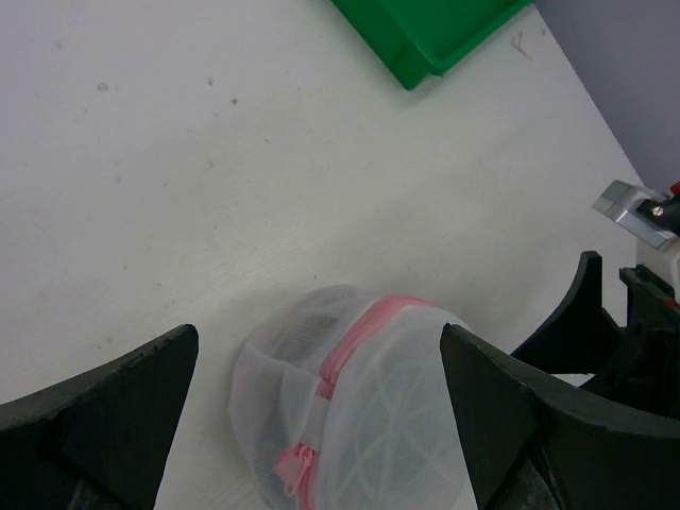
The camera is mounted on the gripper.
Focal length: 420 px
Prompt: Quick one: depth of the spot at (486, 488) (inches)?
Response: 4.1 inches

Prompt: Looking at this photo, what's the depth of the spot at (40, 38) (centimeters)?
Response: 33.4 centimeters

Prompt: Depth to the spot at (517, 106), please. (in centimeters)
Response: 56.1 centimeters

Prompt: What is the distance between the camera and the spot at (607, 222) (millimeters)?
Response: 579 millimeters

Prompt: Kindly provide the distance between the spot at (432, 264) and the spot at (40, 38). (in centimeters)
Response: 40.0 centimeters

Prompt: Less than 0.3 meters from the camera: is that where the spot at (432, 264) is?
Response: no

